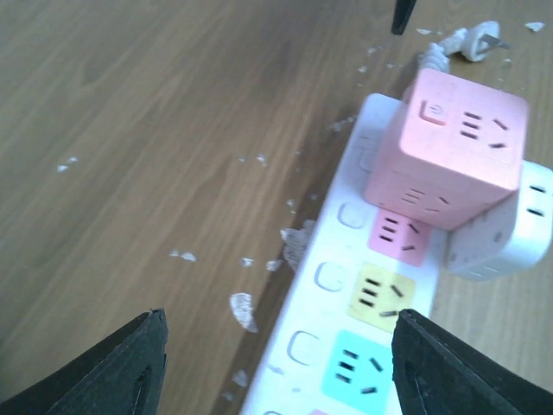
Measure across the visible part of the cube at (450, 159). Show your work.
Physical span ≈ 7.9 cm
Edges: (430, 223), (476, 83)
Apparent span = √((476 - 430)² + (223 - 83)²) = 147 px
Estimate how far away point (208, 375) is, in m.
0.202
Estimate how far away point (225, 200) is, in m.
0.248
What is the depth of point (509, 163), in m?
0.160
